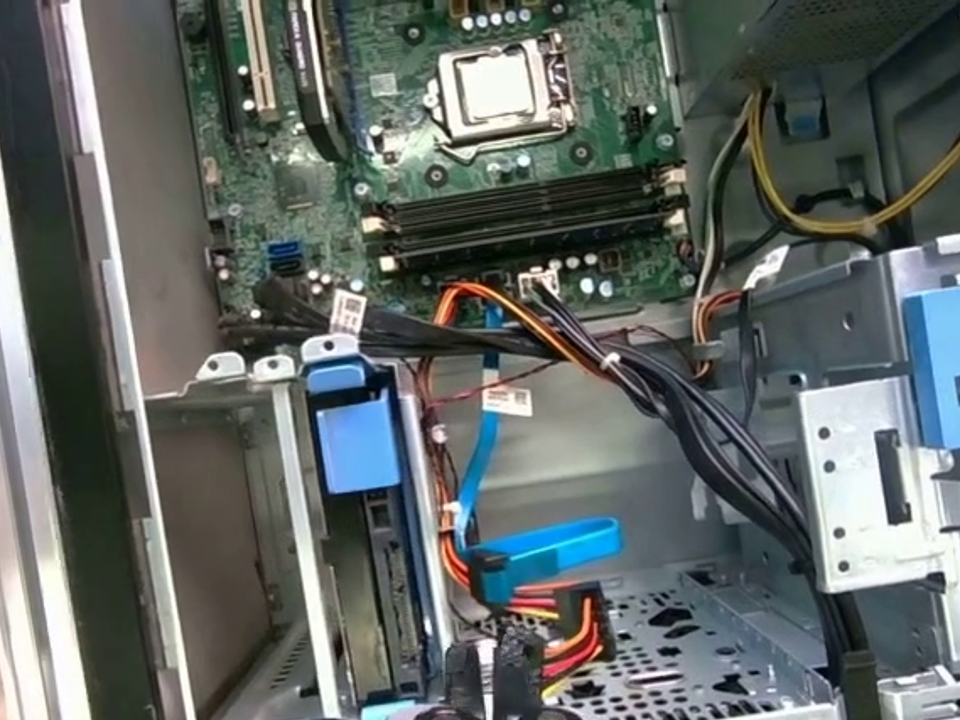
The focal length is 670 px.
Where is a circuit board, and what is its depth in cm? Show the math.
Position in the image: (287, 209)
Opposite edges: (201, 159), (678, 155)
Span in pixels = √((678 - 201)² + (159 - 155)²) = 477 px
Actual span ≈ 24.2 cm
Distance from the camera = focal length · actual span / span in pixels = 670 · 24.2 / 477 = 34.0 cm
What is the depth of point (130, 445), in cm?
19.2
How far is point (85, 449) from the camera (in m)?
0.187
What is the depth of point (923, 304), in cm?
18.8
